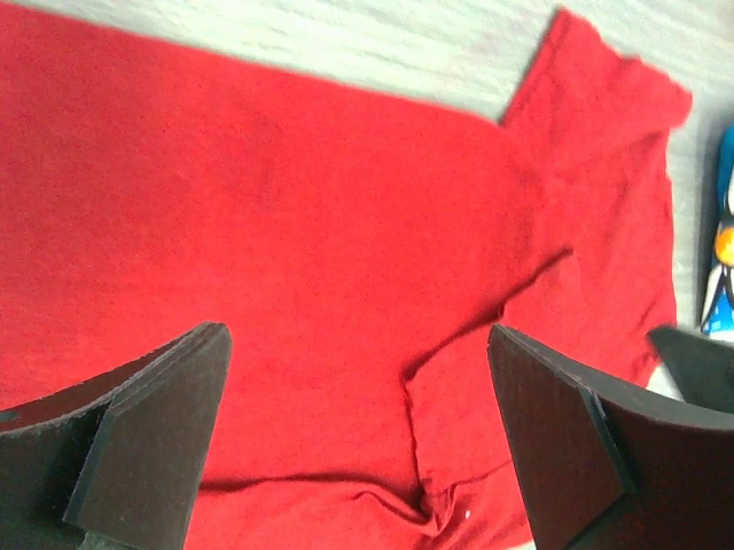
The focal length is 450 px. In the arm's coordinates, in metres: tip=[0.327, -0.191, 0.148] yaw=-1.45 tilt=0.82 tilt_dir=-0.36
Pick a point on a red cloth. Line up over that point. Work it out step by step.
Red cloth: at (185, 186)
Spot straight below the gripper: (261, 274)
Error right in the picture ≈ -0.038 m
Error up in the picture ≈ 0.050 m
Picture right, in the arm's axes = (cos(yaw), sin(yaw)) = (cos(-1.45), sin(-1.45)) = (0.121, -0.993)
Picture up, in the arm's axes = (-sin(yaw), cos(yaw)) = (0.993, 0.121)
Move = error right × picture right + error up × picture up = -0.038 × (0.121, -0.993) + 0.050 × (0.993, 0.121) = (0.045, 0.044) m
Target = tip + move = (0.327, -0.191) + (0.045, 0.044) = (0.372, -0.147) m
Distance to move = √(0.045² + 0.044²) = 0.063 m
Already lined up (within 0.02 m)? 0.063 ≥ 0.02, so no
